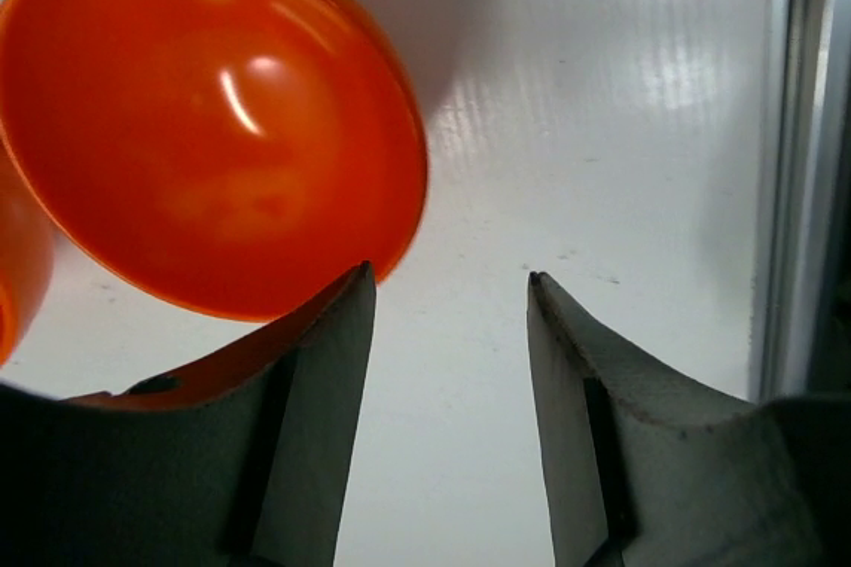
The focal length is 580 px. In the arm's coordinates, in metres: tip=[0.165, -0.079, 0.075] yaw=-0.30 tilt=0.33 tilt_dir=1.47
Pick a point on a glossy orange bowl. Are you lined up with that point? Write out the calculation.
Glossy orange bowl: pixel (210, 116)
Where the gripper would land: (473, 158)
Offset right in the image ≈ -0.079 m
Offset up in the image ≈ 0.024 m
Image right, in the arm's axes = (cos(yaw), sin(yaw)) = (cos(-0.30), sin(-0.30)) = (0.955, -0.296)
Image up, in the arm's axes = (-sin(yaw), cos(yaw)) = (0.296, 0.955)
Move = offset right × image right + offset up × image up = -0.079 × (0.955, -0.296) + 0.024 × (0.296, 0.955) = (-0.068, 0.046) m
Target = tip + move = (0.165, -0.079) + (-0.068, 0.046) = (0.097, -0.033) m
Length of the move = √((-0.068)² + 0.046²) = 0.082 m
Lined up (within 0.02 m)? 0.082 ≥ 0.02, so no
